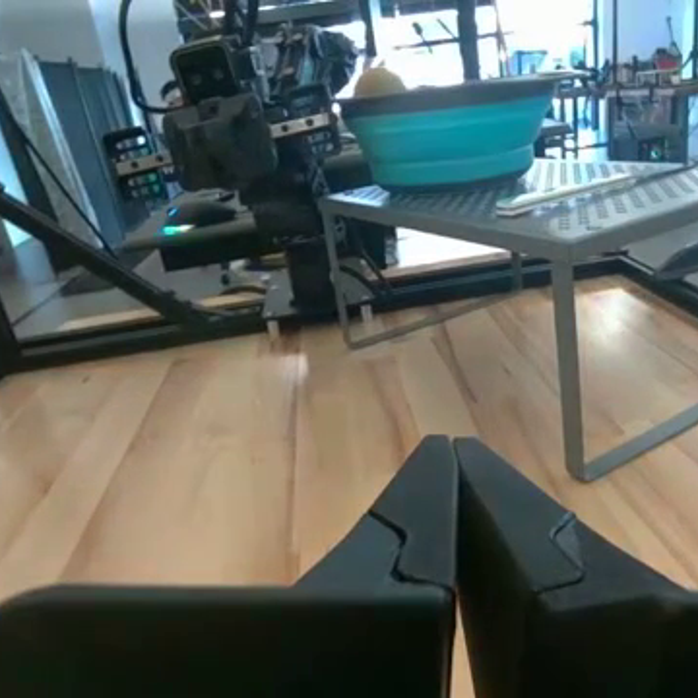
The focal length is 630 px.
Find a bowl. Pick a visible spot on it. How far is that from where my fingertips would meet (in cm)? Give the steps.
Where the fingertips would meet: pixel (461, 459), depth ≈ 10.9 cm
Bowl: pixel (446, 136), depth ≈ 46.9 cm
Forward = object depth − fingertip depth = 46.9 − 10.9 = 36.0 cm
Right of the fingertips ≈ 2.4 cm
Down from the fingertips ≈ -18.0 cm
Total distance = √(forward² + right² + down²) = √(36.0² + 2.4² + (-18.0)²) = 40.3 cm
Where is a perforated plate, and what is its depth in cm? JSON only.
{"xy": [592, 223], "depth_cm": 35.6}
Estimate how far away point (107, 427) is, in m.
0.548
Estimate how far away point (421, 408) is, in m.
0.507
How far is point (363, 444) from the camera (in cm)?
46.4
